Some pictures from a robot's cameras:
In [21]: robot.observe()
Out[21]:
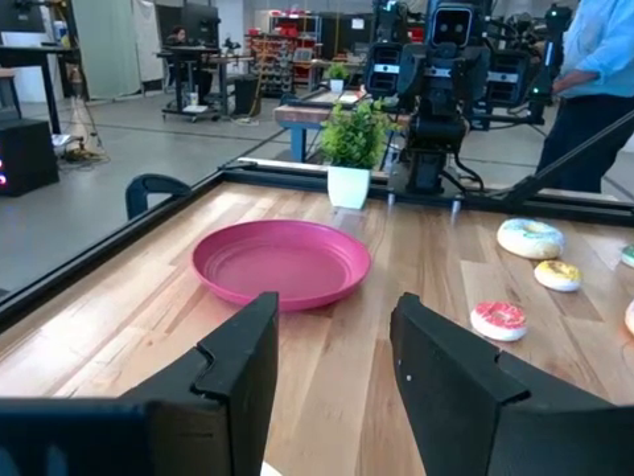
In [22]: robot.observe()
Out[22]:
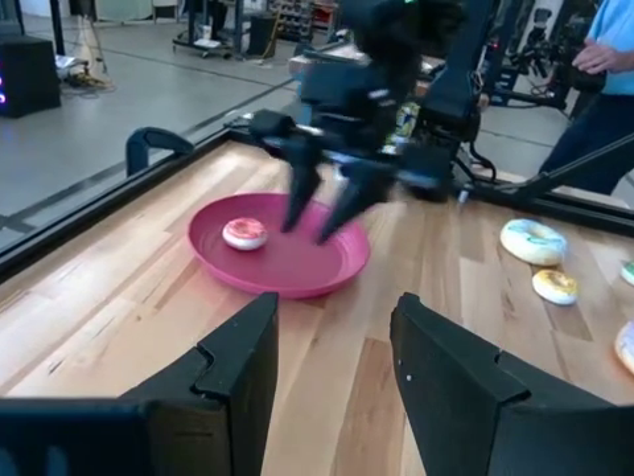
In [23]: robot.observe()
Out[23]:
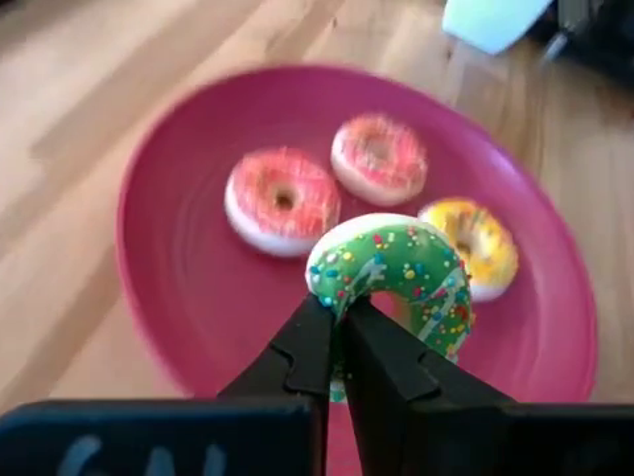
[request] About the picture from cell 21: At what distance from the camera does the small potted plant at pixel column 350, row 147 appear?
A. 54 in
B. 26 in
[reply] B.
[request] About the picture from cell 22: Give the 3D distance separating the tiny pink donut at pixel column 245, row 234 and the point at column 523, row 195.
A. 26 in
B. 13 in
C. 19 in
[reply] C.
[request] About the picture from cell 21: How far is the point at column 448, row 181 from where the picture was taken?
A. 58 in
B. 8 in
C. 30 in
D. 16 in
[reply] C.
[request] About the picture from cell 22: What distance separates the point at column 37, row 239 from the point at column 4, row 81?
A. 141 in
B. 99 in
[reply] A.
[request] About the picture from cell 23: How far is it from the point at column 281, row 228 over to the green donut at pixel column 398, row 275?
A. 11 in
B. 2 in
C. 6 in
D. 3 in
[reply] D.
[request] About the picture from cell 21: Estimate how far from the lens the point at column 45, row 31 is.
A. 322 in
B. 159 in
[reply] B.
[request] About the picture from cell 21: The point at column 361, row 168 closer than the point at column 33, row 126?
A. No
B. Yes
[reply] B.
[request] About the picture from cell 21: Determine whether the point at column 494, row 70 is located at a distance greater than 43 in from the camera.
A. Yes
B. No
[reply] B.
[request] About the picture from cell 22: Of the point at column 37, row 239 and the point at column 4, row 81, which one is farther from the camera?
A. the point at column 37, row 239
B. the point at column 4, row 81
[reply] B.
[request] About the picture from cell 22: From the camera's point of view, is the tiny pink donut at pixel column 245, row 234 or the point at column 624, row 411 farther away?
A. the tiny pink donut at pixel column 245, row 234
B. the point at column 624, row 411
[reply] A.
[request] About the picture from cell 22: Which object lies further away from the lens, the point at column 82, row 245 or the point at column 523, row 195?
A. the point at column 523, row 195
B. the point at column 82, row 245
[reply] A.
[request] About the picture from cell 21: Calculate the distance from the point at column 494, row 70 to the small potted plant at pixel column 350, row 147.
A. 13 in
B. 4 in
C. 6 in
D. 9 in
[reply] D.
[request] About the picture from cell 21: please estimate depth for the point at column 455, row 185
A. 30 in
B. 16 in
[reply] A.
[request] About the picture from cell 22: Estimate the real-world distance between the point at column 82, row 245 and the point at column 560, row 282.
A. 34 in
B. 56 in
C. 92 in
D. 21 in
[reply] D.
